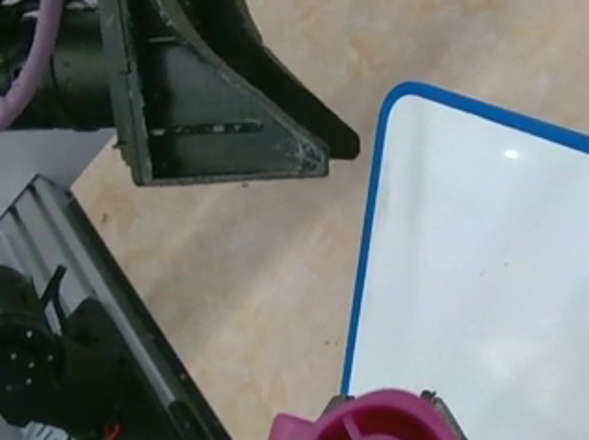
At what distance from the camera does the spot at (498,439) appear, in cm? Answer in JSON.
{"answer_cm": 30.4}
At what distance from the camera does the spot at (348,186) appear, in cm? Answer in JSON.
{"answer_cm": 52.9}
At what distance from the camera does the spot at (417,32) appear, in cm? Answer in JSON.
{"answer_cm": 56.1}
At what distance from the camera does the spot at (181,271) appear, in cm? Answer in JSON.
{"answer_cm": 59.6}
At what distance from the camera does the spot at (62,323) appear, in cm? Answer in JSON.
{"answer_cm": 62.4}
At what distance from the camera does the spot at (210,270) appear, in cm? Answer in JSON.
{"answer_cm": 57.6}
